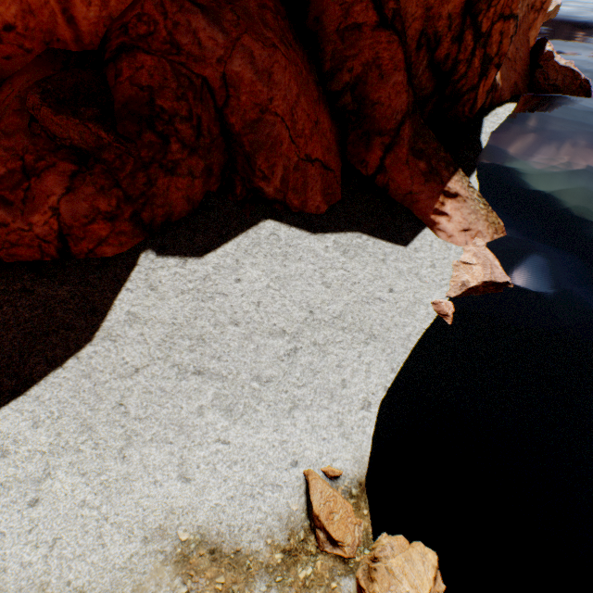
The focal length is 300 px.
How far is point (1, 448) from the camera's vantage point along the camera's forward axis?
588 centimetres

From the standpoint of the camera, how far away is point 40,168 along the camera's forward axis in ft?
24.2

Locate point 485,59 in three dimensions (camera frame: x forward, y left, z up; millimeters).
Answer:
(16297, -10364, 13012)

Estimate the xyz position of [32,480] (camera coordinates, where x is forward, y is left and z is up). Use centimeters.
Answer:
(567, 504, -352)

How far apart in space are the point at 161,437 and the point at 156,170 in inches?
261

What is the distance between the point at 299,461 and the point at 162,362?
3.94m

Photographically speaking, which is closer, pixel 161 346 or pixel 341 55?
pixel 161 346

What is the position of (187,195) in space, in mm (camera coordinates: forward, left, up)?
(8625, 3167, 2924)

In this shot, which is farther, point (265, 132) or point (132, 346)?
point (265, 132)

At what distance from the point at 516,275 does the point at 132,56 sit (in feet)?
47.5

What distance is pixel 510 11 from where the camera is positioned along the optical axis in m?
15.3

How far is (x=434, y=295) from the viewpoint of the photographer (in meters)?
10.4

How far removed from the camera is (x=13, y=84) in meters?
8.23

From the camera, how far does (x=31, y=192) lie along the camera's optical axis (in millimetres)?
7367

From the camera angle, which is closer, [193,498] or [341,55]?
[193,498]

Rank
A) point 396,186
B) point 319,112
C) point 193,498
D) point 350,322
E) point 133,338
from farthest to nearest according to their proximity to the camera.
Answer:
point 396,186, point 319,112, point 350,322, point 133,338, point 193,498

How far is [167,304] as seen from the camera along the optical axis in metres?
7.69

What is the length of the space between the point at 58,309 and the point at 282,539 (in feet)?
23.9

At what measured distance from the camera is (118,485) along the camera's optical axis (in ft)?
19.0

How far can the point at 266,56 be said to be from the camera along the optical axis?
29.9ft

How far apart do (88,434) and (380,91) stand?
14.2 m

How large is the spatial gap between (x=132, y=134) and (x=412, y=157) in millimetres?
10201

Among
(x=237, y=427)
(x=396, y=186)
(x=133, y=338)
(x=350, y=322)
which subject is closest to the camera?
(x=237, y=427)
